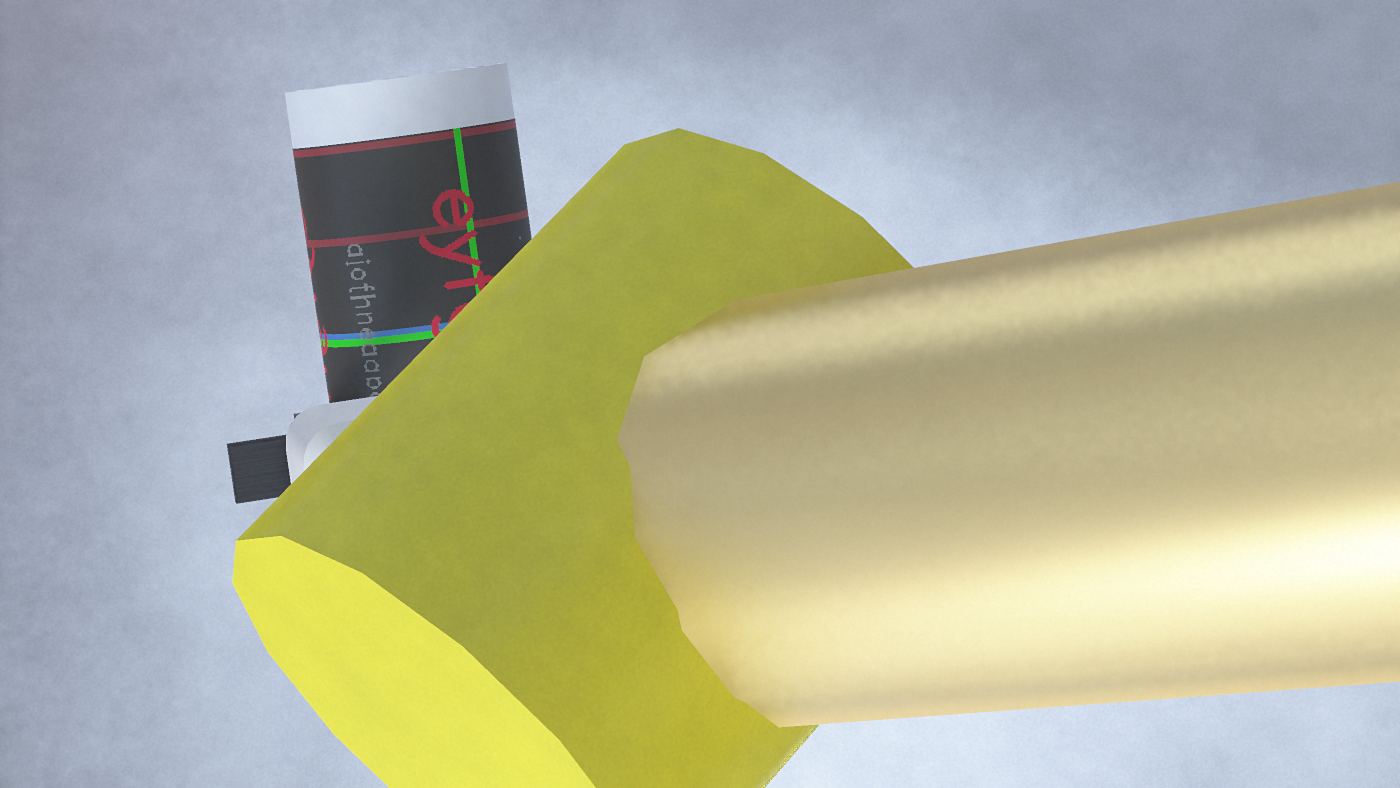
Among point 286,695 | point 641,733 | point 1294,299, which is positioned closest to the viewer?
point 1294,299

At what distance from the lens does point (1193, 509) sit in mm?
566

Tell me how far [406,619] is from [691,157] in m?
0.109

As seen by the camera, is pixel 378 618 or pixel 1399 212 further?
pixel 378 618

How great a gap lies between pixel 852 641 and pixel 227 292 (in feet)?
2.230

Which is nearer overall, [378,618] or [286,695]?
[378,618]

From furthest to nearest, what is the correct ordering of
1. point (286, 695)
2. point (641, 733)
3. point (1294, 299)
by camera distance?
point (286, 695), point (641, 733), point (1294, 299)

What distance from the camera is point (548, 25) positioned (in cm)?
132.5

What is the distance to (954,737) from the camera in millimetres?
1171

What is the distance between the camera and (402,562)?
0.636 meters

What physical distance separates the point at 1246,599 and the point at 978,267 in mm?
84

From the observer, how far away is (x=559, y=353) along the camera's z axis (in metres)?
0.659

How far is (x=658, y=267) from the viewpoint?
666 mm

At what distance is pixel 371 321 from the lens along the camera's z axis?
37.68 inches

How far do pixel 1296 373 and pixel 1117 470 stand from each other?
35mm

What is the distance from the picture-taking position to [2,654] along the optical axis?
47.21 inches

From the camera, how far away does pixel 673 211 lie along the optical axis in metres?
0.676

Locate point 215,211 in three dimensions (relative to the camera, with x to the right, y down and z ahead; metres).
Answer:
(-0.171, -0.065, 1.288)

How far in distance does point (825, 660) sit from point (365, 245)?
0.353 metres

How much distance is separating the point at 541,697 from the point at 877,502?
71 millimetres

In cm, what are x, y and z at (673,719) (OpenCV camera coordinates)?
(-0.5, 5.7, 64.3)

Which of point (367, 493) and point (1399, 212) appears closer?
point (1399, 212)

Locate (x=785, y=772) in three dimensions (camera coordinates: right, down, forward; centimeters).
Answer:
(2.7, 12.1, 116.6)
